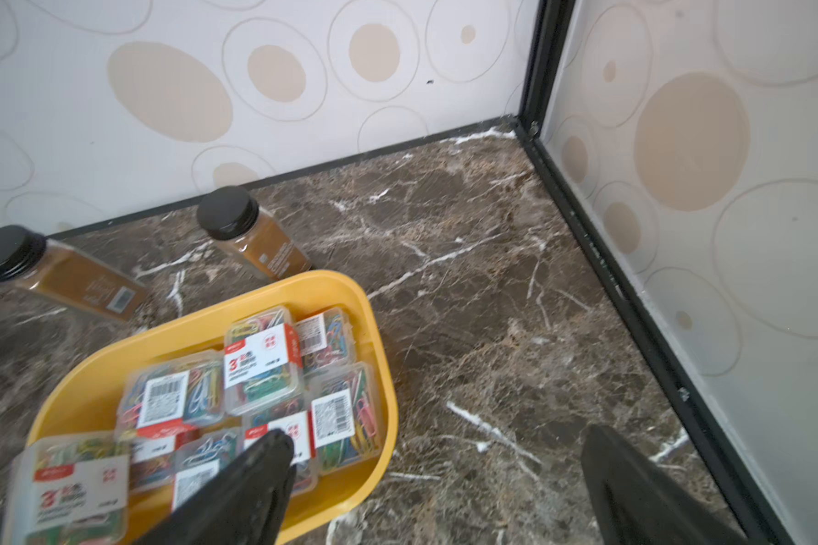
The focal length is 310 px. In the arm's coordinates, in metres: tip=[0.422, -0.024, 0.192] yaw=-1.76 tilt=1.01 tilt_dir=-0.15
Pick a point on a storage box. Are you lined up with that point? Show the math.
Storage box: at (371, 331)
Where the gripper would land, going straight down: (451, 457)
Gap right in the picture ≈ -0.059 m
Gap up in the picture ≈ 0.076 m
Picture right, in the arm's axes = (cos(yaw), sin(yaw)) = (cos(-1.76), sin(-1.76)) = (-0.188, -0.982)
Picture up, in the arm's axes = (-sin(yaw), cos(yaw)) = (0.982, -0.188)
Move = gap right × picture right + gap up × picture up = -0.059 × (-0.188, -0.982) + 0.076 × (0.982, -0.188) = (0.086, 0.044) m
Goal = tip + move = (0.422, -0.024) + (0.086, 0.044) = (0.508, 0.020) m
Distance to move = √(0.086² + 0.044²) = 0.097 m
Lined up (within 0.02 m)? 0.097 ≥ 0.02, so no
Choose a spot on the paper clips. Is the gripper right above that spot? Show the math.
Paper clips: at (262, 361)
Where the gripper would land, going straight down: (451, 457)
Gap right in the picture ≈ -0.149 m
Gap up in the picture ≈ 0.058 m
Picture right, in the arm's axes = (cos(yaw), sin(yaw)) = (cos(-1.76), sin(-1.76)) = (-0.188, -0.982)
Picture up, in the arm's axes = (-sin(yaw), cos(yaw)) = (0.982, -0.188)
Move = gap right × picture right + gap up × picture up = -0.149 × (-0.188, -0.982) + 0.058 × (0.982, -0.188) = (0.085, 0.135) m
Goal = tip + move = (0.422, -0.024) + (0.085, 0.135) = (0.507, 0.111) m
Distance to move = √(0.085² + 0.135²) = 0.160 m
Lined up (within 0.02 m)? 0.160 ≥ 0.02, so no
